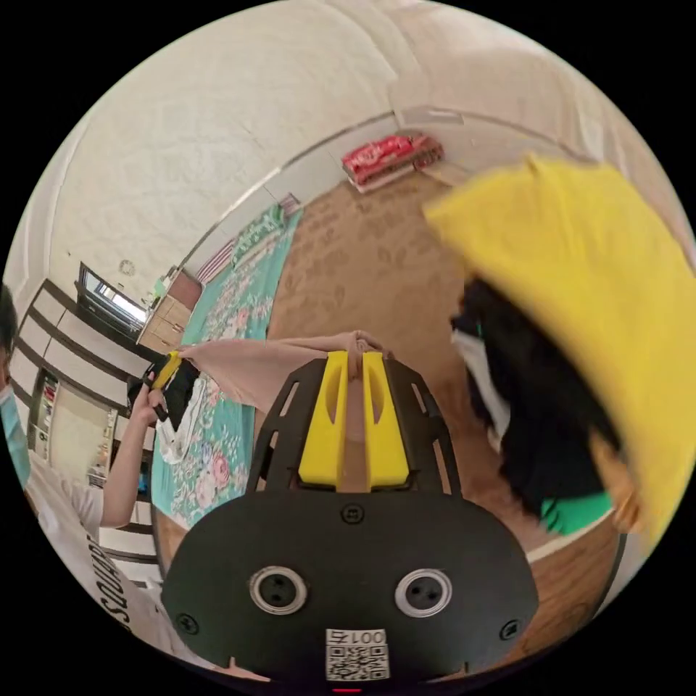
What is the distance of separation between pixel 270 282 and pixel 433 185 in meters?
1.00

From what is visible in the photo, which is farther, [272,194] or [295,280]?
[272,194]

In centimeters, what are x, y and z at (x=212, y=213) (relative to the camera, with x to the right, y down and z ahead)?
(-128.2, -131.0, 135.8)

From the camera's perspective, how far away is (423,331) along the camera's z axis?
0.48 m

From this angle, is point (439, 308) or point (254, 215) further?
point (254, 215)

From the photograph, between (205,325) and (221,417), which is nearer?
(221,417)

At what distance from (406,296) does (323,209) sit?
111.9 cm

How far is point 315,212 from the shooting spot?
1248 millimetres

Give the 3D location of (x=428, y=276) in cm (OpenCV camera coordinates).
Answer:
(22.9, -23.1, 55.0)

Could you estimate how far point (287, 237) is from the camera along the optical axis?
1.25 m

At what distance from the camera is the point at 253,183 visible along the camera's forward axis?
1.24m

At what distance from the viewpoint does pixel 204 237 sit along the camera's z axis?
152.9 centimetres

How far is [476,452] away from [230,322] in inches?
48.62

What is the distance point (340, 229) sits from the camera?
0.94m

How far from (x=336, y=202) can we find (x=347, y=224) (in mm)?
436

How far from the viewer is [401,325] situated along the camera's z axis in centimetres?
52.4

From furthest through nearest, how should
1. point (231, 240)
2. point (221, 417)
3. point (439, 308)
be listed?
point (231, 240) → point (221, 417) → point (439, 308)

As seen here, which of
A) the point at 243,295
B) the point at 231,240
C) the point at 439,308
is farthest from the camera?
the point at 231,240

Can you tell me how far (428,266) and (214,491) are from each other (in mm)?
1077

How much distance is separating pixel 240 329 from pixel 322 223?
2.575ft

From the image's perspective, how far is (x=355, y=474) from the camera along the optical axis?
40.5 centimetres

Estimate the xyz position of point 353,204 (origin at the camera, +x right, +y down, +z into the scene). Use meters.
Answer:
(0.018, -0.897, 1.021)

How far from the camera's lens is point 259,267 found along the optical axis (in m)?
1.23
